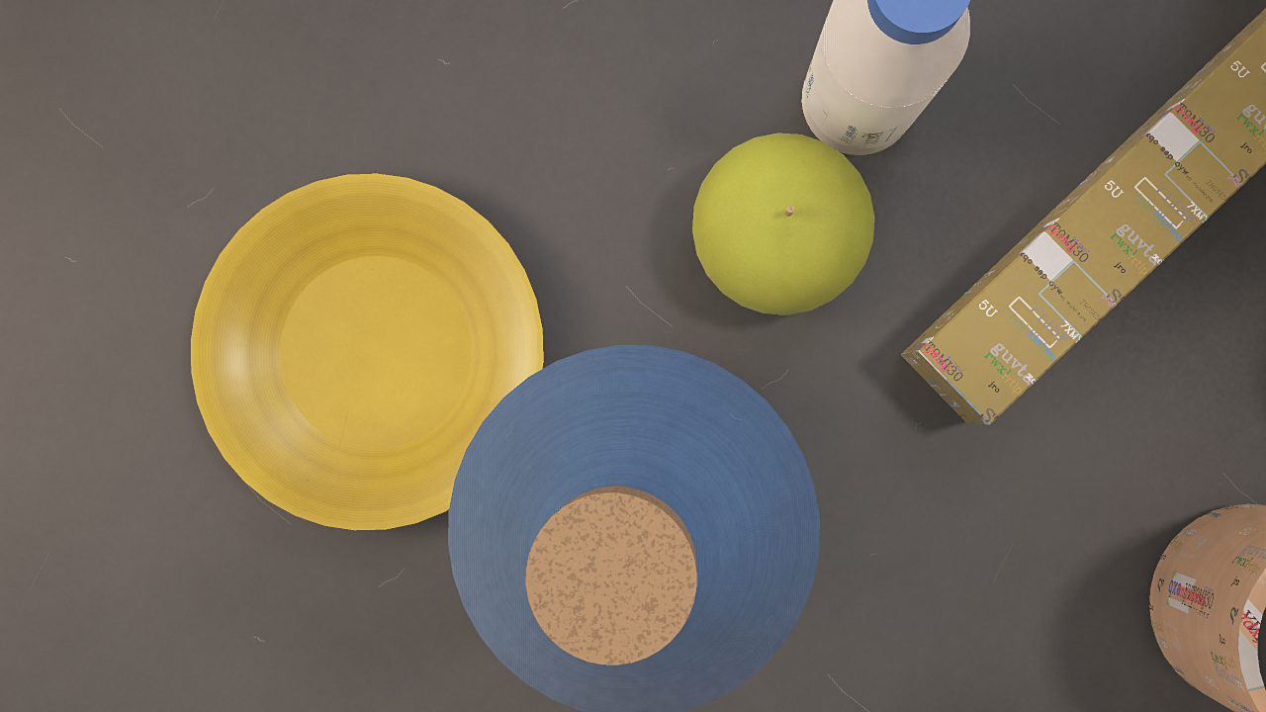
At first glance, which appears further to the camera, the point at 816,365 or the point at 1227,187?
the point at 816,365

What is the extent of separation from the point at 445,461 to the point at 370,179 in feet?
0.391

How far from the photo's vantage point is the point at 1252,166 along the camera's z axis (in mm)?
484

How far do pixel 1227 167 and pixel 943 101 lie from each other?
0.371 ft

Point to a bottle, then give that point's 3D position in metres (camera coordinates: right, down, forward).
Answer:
(633,531), at (0.000, 0.031, 0.224)

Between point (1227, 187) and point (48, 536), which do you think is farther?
point (48, 536)

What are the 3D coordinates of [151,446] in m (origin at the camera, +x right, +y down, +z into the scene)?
(-0.204, 0.038, 0.545)

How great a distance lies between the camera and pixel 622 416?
27.3 centimetres

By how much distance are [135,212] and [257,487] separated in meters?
0.132

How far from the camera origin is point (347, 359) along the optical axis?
1.767ft

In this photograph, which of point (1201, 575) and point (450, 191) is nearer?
point (1201, 575)

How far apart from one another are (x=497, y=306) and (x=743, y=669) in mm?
264

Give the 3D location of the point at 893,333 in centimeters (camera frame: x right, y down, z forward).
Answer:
(10.8, -0.9, 53.2)

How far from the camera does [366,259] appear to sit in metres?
0.539

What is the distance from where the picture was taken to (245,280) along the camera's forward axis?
0.531 metres

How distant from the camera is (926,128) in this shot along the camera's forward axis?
1.751 feet

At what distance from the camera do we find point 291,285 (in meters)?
0.538

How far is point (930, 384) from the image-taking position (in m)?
0.527
